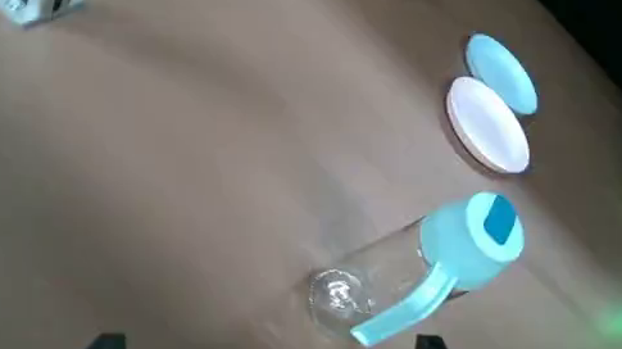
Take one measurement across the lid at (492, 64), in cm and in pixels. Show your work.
True size ≈ 18.4 cm
Endpoints: (468, 43), (536, 102)
Size in the image = √((536 − 468)² + (102 − 43)²) = 90 px
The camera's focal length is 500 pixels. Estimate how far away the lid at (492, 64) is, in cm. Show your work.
Distance = focal length × true size / size in the image = 500 × 18.4 / 90 = 102.2 cm
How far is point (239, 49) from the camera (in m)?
0.601
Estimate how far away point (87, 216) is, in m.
0.406
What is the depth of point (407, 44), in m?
0.832
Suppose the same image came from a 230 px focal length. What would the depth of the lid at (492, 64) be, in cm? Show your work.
Distance = focal length × true size / size in the image = 230 × 18.4 / 90 = 47.0 cm
